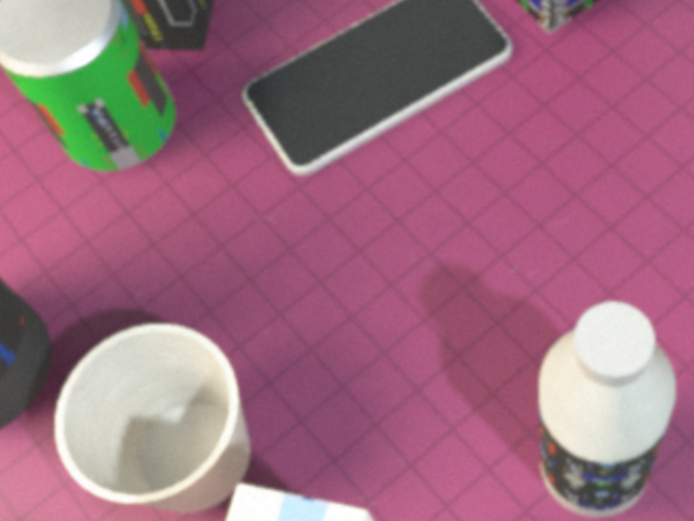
Tell me: pixel (67, 21) or the bottle near (603, 411), which is nearer the camera?
1. pixel (67, 21)
2. the bottle near (603, 411)
2

does pixel (576, 413) sit closer to the lens than pixel (88, 136) does
1. No
2. Yes
2

Which object has the greater depth, pixel (101, 53) or pixel (649, 422)?
1. pixel (649, 422)
2. pixel (101, 53)
2

